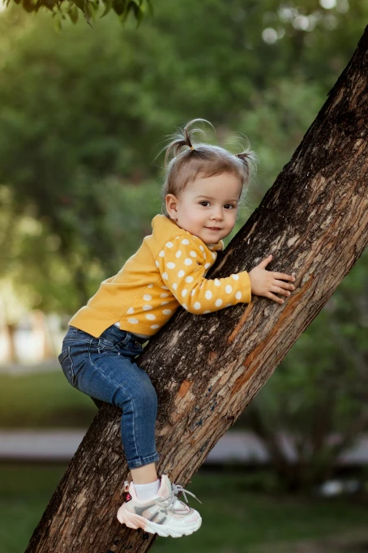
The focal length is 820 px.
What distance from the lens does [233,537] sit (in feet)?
33.7

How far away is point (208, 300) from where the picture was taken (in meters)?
2.51

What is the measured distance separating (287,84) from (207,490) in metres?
6.45

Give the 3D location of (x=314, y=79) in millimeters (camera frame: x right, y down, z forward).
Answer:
(2895, -4392, 18111)

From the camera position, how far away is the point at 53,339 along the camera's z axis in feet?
126

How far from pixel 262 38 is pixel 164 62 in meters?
3.26

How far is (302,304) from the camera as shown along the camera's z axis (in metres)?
2.53

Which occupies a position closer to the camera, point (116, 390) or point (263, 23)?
point (116, 390)

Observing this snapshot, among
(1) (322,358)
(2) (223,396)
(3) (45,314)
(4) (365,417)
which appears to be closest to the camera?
(2) (223,396)

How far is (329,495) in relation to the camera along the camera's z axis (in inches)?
485

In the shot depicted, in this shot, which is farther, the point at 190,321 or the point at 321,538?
the point at 321,538

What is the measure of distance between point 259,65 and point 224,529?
38.2ft

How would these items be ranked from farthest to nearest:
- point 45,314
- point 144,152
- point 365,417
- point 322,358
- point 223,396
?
point 45,314
point 144,152
point 365,417
point 322,358
point 223,396

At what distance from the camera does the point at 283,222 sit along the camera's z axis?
256 cm

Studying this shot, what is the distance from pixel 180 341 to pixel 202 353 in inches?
3.7

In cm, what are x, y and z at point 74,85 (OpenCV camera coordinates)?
(-236, -413, 1767)

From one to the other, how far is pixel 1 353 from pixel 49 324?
4472 millimetres

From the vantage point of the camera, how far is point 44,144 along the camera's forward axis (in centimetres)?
1714

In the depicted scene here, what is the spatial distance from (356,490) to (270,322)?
35.6ft

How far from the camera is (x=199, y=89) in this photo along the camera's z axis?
17.1m

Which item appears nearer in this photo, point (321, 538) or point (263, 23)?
point (321, 538)

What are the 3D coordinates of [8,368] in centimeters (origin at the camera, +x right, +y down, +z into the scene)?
(-692, 363, 3241)

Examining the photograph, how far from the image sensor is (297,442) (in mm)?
12105
